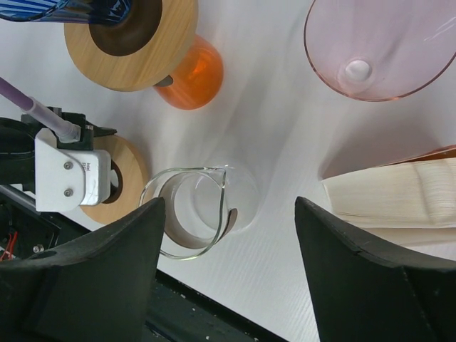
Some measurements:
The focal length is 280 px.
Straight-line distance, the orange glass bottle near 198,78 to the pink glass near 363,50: 186 mm.
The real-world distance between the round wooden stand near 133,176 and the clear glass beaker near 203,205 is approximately 95 mm.
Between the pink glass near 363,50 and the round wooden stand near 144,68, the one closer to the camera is the round wooden stand.
